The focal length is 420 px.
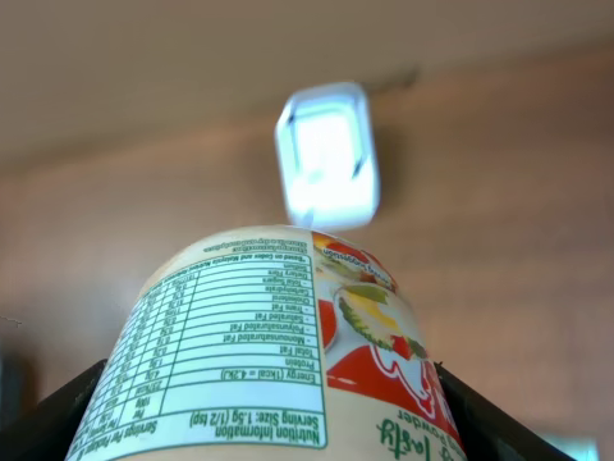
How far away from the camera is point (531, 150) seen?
1.563 feet

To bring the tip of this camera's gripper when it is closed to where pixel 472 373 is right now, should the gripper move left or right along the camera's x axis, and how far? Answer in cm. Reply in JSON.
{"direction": "right", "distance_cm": 16.7}

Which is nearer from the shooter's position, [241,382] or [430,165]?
[241,382]

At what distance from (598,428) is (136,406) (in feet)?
1.49

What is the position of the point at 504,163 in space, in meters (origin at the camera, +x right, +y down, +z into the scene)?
(0.216, -0.074, 0.476)

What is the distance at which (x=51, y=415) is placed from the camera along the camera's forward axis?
6.3 cm

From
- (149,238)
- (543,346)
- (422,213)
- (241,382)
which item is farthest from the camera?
(149,238)

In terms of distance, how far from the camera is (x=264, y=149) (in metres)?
0.53

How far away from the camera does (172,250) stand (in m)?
0.50

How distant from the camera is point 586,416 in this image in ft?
1.28

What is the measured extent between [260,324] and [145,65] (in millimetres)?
479

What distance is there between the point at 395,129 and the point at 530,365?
0.940 ft

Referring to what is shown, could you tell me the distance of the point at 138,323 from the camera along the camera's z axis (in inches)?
3.14

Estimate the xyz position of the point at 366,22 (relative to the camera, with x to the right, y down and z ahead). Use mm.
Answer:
(62, -221, 445)

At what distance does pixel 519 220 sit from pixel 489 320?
0.11 meters

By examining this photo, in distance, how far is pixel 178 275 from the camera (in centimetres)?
8.5

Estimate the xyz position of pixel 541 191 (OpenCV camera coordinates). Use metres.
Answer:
(0.246, -0.041, 0.460)

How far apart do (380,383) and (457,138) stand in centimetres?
47.4

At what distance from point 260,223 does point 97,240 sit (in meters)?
0.22

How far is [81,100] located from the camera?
505 millimetres

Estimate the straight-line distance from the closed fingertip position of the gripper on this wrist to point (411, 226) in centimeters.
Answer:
39.6

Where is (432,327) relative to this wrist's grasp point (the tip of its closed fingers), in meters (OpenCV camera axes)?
(0.135, 0.063, 0.337)

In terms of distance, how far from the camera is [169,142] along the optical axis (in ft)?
1.82

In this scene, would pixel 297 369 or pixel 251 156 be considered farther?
pixel 251 156

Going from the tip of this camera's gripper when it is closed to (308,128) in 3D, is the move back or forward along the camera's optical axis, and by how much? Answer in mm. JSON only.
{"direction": "forward", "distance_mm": 342}

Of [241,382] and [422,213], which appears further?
[422,213]

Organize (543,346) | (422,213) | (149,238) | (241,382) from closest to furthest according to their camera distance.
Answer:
(241,382) < (543,346) < (422,213) < (149,238)
